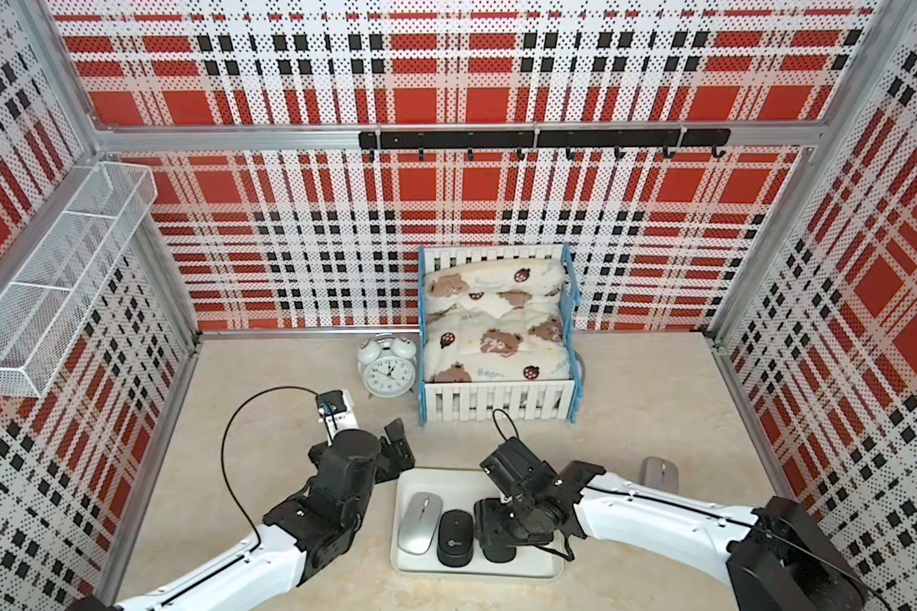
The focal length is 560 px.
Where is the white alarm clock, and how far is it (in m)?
(389, 364), 1.063 m
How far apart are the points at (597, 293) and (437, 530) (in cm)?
63.5
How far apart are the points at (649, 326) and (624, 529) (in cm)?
79.8
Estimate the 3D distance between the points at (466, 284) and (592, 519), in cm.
60.9
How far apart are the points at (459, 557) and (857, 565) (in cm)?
63.0
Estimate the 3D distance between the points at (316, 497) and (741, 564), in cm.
43.2
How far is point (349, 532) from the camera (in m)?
0.638
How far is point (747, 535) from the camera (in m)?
0.481
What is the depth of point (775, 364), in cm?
109.0
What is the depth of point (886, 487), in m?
0.825
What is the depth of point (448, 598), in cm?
87.8
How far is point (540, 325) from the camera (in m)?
1.116
